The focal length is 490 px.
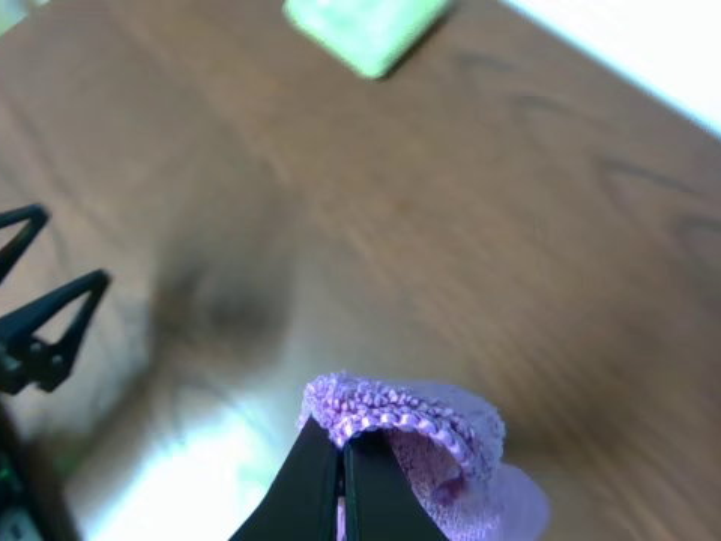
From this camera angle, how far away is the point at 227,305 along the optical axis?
495 millimetres

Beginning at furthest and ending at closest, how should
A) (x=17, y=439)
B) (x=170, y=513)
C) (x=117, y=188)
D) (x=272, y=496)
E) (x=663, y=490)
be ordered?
1. (x=117, y=188)
2. (x=17, y=439)
3. (x=170, y=513)
4. (x=663, y=490)
5. (x=272, y=496)

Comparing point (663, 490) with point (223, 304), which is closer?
point (663, 490)

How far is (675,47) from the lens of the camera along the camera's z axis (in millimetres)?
494

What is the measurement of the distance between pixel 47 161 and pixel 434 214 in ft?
1.566

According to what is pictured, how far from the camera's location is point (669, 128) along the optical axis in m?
0.511

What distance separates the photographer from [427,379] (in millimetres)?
452

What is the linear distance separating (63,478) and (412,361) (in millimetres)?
354

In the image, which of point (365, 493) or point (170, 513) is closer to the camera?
point (365, 493)

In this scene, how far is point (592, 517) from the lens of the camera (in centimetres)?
40.3

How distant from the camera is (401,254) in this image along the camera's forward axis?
1.622 ft

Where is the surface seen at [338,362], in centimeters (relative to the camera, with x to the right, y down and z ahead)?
(-2.1, 8.8, 46.4)

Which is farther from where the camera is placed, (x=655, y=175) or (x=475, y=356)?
(x=655, y=175)

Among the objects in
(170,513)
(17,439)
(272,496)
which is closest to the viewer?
(272,496)

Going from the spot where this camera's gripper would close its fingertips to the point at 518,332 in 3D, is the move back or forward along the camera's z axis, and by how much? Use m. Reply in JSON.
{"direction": "forward", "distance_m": 0.363}

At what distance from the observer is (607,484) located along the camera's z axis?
1.346 ft

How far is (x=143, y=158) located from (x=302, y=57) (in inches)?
8.99

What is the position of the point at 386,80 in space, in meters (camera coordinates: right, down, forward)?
(0.030, -0.222, 0.568)

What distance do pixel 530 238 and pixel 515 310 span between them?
0.249ft

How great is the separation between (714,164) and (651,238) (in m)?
0.104

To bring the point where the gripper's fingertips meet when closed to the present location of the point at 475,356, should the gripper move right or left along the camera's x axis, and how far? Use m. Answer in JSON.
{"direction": "right", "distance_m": 0.110}

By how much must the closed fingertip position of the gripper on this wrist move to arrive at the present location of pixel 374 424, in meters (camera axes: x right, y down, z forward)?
(0.007, -0.009, -0.013)

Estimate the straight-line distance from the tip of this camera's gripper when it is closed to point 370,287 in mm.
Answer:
392

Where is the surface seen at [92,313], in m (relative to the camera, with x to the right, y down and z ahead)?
(-0.188, 0.030, 0.331)

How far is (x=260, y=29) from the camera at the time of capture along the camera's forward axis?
0.616 metres

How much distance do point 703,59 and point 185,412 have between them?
60.6 centimetres

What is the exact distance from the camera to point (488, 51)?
0.566 m
